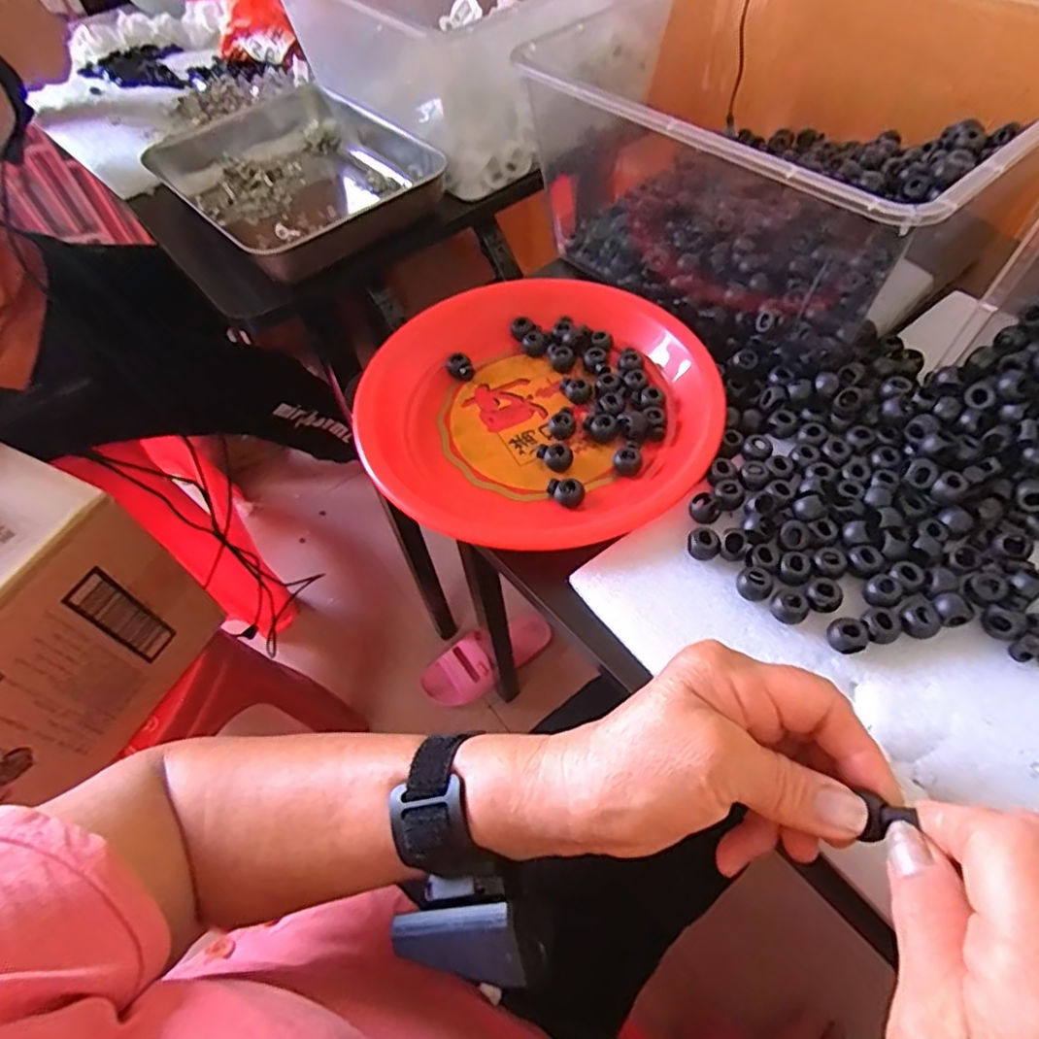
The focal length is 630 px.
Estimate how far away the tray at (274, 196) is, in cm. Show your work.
Endpoints: (142, 156), (445, 177)
True size: about 29.4 cm
Size in pixels = sqrt((445 - 142)^2 + (177 - 156)^2) = 304 px
Distance from the camera = focal length * true size / size in pixels = 630 * 29.4 / 304 = 60.9 cm
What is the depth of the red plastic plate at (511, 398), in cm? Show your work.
Endpoints: (352, 414), (727, 414)
True size: about 24.5 cm
Size in pixels = 727 - 352 = 375 px
Distance from the camera = focal length * true size / size in pixels = 630 * 24.5 / 375 = 41.2 cm
